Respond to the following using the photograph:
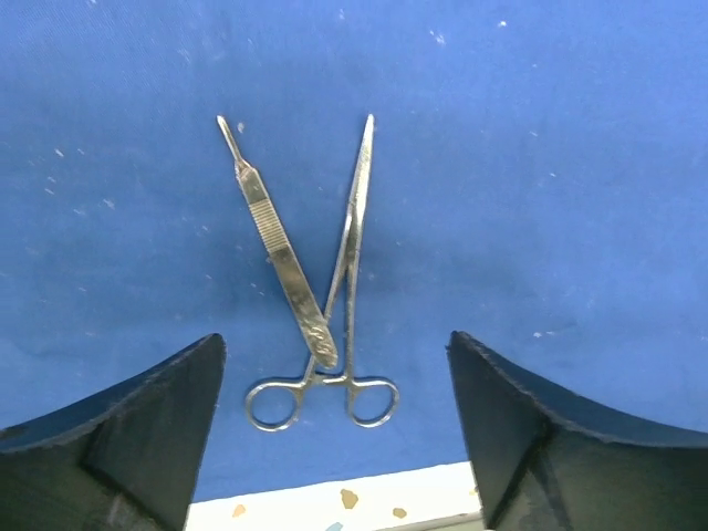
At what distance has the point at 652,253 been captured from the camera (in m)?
0.24

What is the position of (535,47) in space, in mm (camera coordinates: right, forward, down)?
(74, 181, -94)

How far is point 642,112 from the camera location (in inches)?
8.03

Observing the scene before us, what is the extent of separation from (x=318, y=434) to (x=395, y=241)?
11.0 centimetres

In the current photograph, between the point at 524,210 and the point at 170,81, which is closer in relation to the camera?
the point at 170,81

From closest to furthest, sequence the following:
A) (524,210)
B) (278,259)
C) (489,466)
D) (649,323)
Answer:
(489,466) < (278,259) < (524,210) < (649,323)

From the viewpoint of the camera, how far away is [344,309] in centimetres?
20.2

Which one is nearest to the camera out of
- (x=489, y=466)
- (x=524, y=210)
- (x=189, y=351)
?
(x=489, y=466)

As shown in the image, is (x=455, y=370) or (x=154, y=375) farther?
(x=455, y=370)

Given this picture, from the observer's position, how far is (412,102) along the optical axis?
17.6cm

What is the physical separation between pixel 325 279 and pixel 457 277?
65 mm

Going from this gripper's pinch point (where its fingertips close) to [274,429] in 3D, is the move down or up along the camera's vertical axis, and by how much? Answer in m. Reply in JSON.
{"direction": "down", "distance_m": 0.057}

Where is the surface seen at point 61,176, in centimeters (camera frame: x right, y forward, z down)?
(-10.9, 15.5, -3.4)

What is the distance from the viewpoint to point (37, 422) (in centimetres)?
8.0

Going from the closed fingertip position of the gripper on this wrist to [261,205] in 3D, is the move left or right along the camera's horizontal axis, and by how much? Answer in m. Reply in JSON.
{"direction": "left", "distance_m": 0.032}

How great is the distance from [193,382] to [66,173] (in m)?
0.10

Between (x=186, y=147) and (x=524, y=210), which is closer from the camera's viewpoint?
(x=186, y=147)

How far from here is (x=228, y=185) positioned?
0.17 metres

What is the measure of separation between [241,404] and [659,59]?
0.835 ft

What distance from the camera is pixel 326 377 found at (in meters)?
0.21

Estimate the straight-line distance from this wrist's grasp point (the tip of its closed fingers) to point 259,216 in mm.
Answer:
63

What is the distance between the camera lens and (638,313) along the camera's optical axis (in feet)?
0.82

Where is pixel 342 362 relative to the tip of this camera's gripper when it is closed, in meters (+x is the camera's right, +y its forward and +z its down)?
(-0.001, 0.064, 0.021)

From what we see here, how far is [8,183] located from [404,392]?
19.3cm

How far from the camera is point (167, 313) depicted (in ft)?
0.60

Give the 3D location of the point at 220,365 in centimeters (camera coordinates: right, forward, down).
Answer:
(-4.6, 14.0, 3.1)

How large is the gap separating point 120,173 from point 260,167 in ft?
0.17
